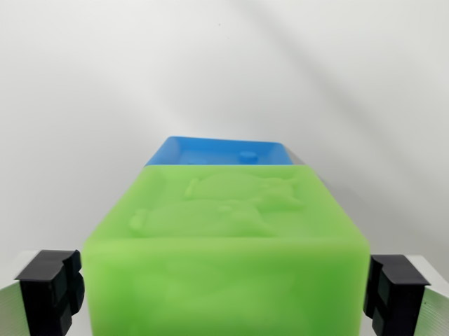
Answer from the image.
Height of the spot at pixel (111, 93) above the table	0 centimetres
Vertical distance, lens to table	16 centimetres
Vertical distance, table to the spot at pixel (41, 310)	8 centimetres
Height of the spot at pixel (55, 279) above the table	8 centimetres
